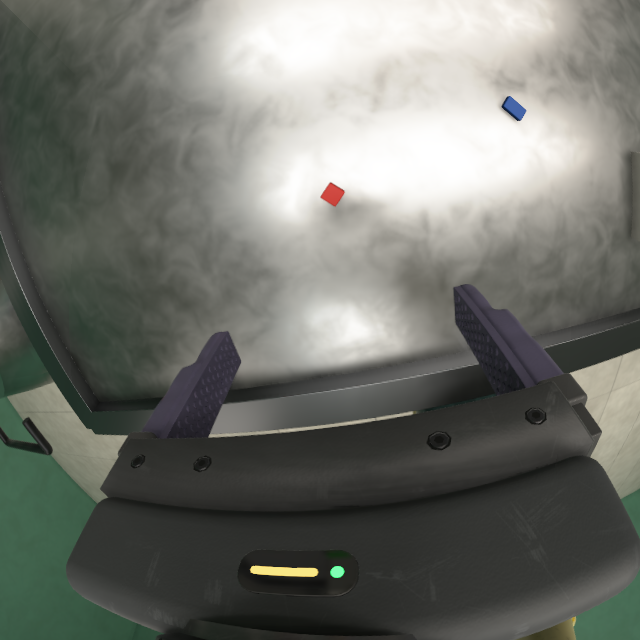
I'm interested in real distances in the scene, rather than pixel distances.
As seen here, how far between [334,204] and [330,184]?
0.03m

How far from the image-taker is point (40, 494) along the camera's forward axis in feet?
7.30

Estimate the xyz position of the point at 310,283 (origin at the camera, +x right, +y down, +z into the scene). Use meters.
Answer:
(-0.014, -0.054, 0.472)

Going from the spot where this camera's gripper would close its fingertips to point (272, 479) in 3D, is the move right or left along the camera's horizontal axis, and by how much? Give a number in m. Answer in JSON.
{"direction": "left", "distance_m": 0.019}

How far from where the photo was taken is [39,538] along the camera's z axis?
1945mm

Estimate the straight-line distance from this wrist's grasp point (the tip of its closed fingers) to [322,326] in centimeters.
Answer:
35.3

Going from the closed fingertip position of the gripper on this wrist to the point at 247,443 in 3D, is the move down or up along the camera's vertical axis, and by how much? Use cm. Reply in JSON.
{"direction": "down", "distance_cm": 2.4}

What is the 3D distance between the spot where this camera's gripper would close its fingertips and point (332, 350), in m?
0.38

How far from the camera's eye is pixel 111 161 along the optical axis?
0.39 metres

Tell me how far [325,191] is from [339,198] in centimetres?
2.0

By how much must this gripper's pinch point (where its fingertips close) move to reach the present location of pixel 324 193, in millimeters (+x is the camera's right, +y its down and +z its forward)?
(-4, -165, 234)

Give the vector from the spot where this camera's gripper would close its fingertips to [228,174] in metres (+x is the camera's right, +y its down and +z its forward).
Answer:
(-0.138, -0.206, 0.249)

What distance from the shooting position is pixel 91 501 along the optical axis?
114.91 inches

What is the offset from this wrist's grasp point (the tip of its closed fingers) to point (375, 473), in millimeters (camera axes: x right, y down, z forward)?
(0, 24, -100)

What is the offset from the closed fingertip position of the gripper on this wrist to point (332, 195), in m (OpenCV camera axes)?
(0.006, -0.162, 0.235)

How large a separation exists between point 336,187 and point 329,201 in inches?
0.81

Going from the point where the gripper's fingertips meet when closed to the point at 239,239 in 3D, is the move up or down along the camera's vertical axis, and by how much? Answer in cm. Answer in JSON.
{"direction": "up", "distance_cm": 12.1}

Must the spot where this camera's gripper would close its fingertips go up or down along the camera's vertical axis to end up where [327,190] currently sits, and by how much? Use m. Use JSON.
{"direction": "up", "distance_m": 0.168}

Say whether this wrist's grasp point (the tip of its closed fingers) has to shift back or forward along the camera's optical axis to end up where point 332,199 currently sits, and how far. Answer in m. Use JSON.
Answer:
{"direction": "forward", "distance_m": 0.237}

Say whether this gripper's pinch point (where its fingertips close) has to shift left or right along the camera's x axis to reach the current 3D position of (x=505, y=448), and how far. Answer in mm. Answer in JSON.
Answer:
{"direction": "right", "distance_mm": 24}
